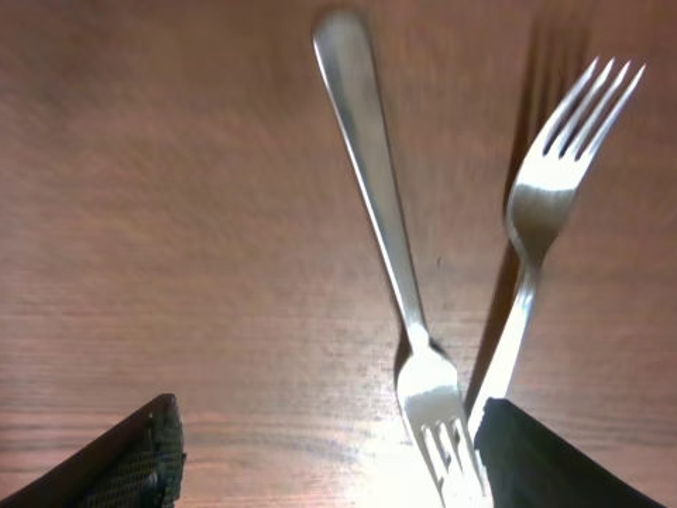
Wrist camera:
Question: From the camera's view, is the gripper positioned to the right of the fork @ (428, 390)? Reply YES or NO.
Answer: NO

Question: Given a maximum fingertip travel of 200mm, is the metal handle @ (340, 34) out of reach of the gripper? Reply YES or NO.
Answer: NO

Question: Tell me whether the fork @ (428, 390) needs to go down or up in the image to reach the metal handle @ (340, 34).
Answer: up

